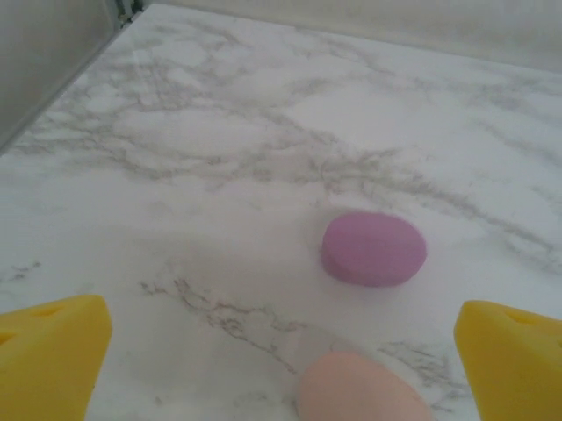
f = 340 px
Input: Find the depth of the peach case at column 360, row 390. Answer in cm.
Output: 15.0
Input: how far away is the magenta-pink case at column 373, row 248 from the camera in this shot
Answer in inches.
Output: 7.6
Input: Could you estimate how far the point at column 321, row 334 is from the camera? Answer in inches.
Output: 7.4
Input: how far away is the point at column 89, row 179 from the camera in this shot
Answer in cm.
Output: 24.2
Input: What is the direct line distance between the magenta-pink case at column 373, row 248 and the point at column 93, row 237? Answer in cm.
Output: 17.2
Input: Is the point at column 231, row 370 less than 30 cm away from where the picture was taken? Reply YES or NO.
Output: YES
